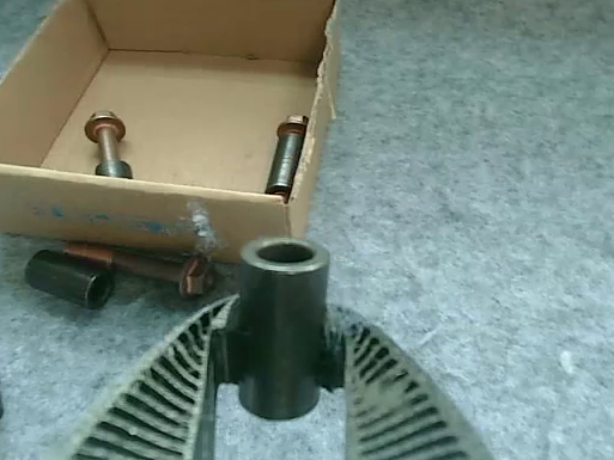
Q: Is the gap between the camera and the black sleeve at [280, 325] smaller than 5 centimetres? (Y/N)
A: N
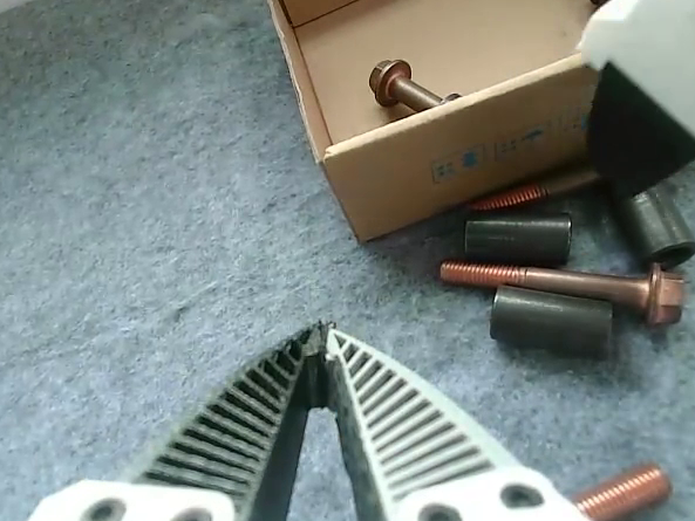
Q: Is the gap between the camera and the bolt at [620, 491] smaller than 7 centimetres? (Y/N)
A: N
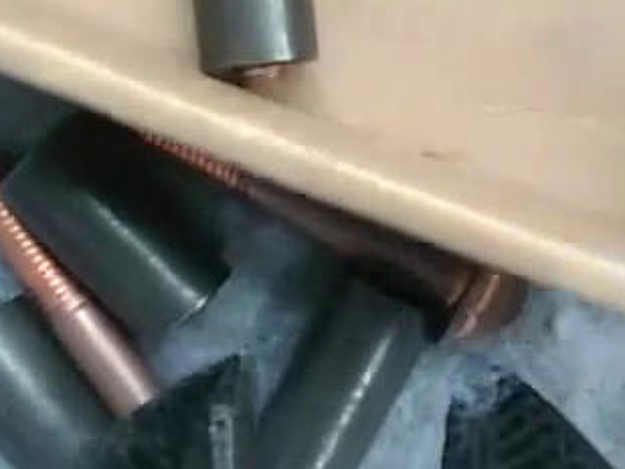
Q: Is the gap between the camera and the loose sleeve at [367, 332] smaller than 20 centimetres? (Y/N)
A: Y
